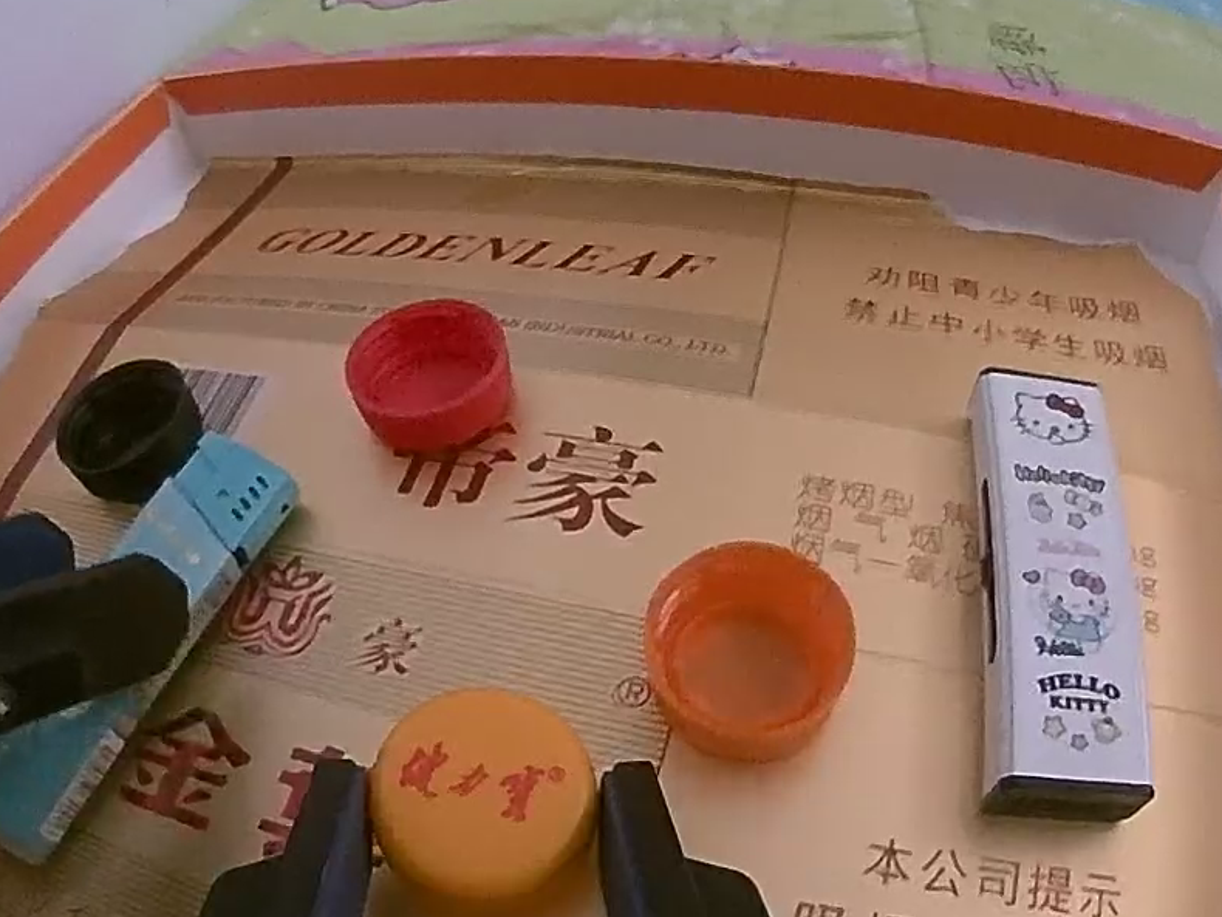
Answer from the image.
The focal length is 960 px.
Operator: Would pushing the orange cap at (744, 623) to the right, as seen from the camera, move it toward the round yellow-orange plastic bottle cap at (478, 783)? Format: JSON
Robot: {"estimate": "no"}
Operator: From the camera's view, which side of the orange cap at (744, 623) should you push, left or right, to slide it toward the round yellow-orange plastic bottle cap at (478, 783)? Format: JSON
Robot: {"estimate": "right"}
